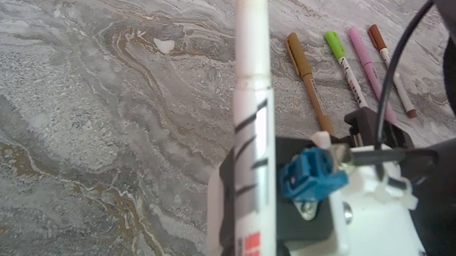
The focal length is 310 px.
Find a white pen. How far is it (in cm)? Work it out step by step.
Pixel: (253, 90)
Endpoints: (234, 159), (275, 159)
Apparent size = 275 - 234 = 41 px
Physical size ~ 1.0 cm
Distance = focal length * physical size / apparent size = 310 * 1.0 / 41 = 7.6 cm
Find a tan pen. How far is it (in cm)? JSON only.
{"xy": [293, 43], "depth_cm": 37.4}
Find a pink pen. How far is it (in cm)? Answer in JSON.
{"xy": [357, 39], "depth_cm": 42.5}
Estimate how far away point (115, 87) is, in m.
0.277
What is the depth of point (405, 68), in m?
0.445
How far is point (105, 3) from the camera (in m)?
0.320
